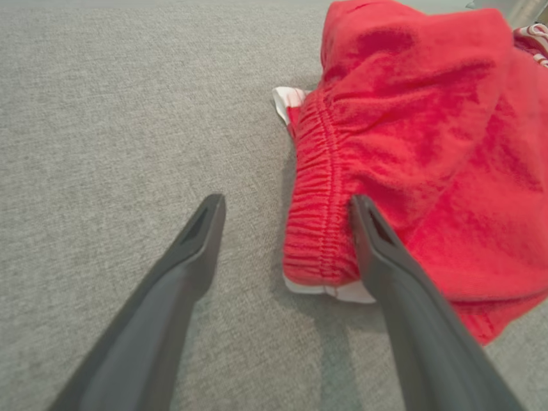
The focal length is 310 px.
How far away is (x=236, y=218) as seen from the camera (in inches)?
5.16

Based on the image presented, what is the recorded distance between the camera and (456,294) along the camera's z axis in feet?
0.344

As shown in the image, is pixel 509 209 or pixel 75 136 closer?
pixel 509 209

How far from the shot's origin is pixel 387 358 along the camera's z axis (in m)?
0.115

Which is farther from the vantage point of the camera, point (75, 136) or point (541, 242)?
point (75, 136)

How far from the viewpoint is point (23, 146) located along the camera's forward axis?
129mm

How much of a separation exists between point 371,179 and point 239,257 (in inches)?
2.25

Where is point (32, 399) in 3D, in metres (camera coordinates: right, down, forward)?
(-0.067, 0.054, 0.087)

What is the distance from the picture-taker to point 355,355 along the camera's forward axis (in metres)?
0.113

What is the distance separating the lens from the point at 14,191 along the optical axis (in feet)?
0.385

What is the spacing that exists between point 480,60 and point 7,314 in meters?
0.174

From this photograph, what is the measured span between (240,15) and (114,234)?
0.221 meters

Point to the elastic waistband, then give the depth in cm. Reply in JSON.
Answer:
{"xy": [316, 223], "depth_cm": 10.9}

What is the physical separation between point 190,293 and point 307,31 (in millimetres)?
248

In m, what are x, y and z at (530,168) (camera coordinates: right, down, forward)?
(0.095, -0.014, 0.110)

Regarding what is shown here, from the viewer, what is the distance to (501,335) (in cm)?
13.1

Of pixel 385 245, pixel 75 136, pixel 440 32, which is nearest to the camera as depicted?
pixel 385 245

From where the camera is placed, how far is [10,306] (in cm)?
9.7
